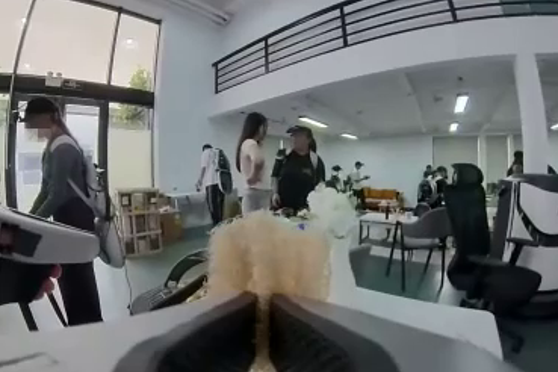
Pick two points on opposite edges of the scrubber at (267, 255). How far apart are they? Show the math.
Physical size ≈ 7.1 cm
Endpoints: (207, 255), (330, 255)
Apparent size = 330 − 207 = 123 px
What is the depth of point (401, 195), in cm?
522.1
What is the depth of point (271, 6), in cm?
381.3
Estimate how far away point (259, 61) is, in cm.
413.0
